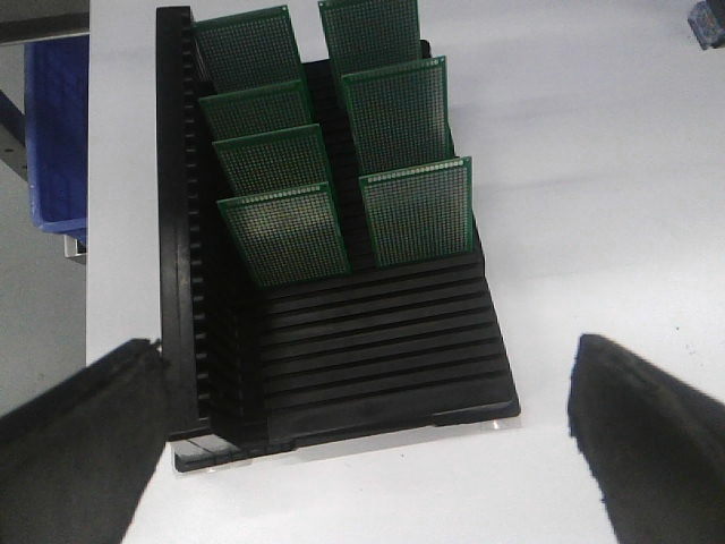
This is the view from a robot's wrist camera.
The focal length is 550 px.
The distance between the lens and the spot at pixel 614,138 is 410 mm.
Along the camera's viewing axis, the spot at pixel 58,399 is 74 mm out.
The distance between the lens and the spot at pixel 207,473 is 330 mm.
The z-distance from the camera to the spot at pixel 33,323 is 1057 mm.
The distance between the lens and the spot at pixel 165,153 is 295 mm.
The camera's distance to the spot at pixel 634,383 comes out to 80 mm.
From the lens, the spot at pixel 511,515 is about 320 mm away.
